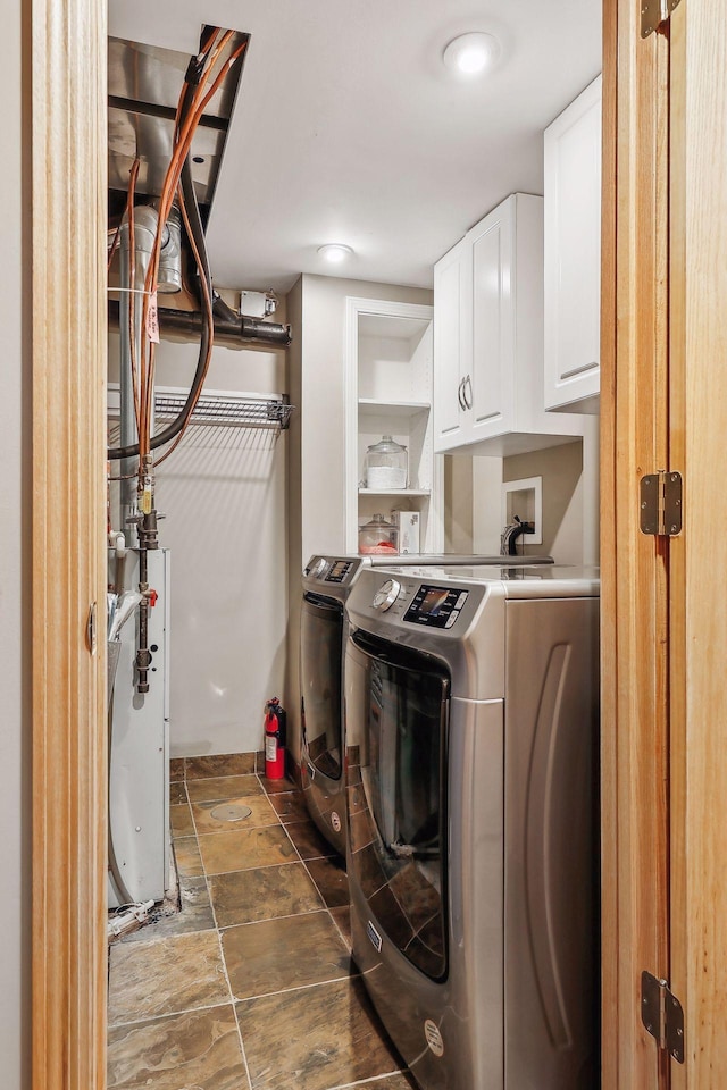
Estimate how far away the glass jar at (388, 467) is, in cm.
343.4
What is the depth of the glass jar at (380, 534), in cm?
342.8
